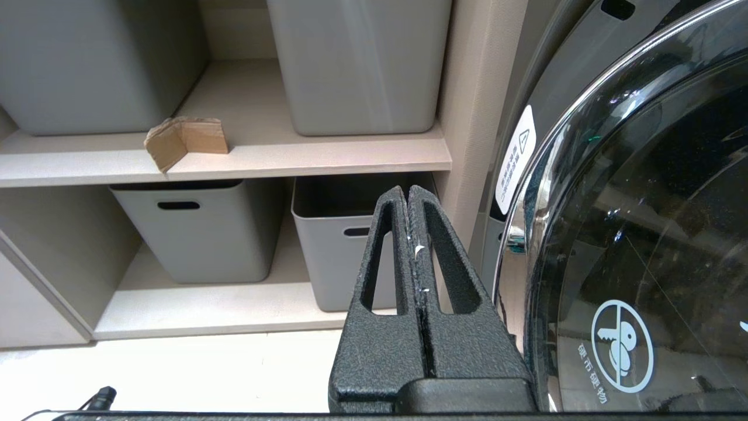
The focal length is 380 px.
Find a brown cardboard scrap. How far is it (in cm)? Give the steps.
Location: (183, 135)
Edge pixels: (148, 151), (221, 129)
Size in the image = sqrt((221 - 148)**2 + (151 - 129)**2) = 76 px
True size ~ 10.1 cm
Distance = focal length * true size / size in the image = 380 * 10.1 / 76 = 50.5 cm
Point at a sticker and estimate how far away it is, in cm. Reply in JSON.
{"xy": [520, 148], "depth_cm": 29.4}
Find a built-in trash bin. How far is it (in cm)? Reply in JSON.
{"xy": [206, 223], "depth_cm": 72.5}
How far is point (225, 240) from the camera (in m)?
0.760
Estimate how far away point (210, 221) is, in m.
0.723
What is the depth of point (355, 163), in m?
0.549
